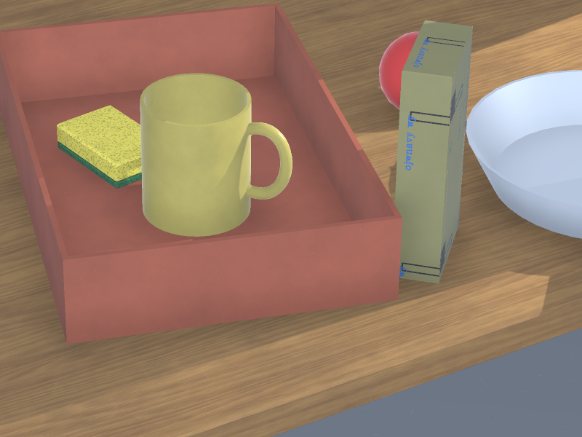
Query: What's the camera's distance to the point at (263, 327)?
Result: 5.1 feet
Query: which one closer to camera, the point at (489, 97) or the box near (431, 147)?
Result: The box near (431, 147)
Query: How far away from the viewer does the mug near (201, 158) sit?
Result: 5.3 feet
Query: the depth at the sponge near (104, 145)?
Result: 5.7 feet
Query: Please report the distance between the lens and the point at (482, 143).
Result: 5.8 feet
